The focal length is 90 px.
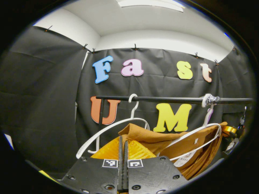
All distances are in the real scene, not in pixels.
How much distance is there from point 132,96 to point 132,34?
178.7 cm

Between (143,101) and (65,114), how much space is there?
74.0 cm

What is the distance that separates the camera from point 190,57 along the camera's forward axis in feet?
2.272

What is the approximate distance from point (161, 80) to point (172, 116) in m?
0.362

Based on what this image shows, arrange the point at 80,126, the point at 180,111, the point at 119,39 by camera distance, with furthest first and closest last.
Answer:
the point at 119,39, the point at 80,126, the point at 180,111

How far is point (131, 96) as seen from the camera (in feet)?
0.871

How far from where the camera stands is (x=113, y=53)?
2.700 feet

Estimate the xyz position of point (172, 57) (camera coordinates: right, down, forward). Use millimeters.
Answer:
(458, -469, 726)

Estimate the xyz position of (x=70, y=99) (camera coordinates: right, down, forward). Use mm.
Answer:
(-554, 30, 672)

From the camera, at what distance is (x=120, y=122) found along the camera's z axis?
0.704 feet

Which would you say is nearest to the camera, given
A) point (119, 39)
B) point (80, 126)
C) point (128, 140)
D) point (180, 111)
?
point (128, 140)

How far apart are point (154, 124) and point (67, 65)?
998 millimetres

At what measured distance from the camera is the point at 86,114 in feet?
2.425

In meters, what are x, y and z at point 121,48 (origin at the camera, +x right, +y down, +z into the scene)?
(-0.081, -0.620, 0.827)

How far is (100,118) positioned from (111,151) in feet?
1.001

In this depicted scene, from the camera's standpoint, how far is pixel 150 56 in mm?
769

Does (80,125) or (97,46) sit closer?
(80,125)

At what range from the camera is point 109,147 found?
0.098 m

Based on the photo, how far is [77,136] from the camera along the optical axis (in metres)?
0.724

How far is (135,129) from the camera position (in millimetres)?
142

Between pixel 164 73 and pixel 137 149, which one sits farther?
pixel 164 73

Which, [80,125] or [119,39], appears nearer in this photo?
[80,125]

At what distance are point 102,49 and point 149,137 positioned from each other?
1.085m
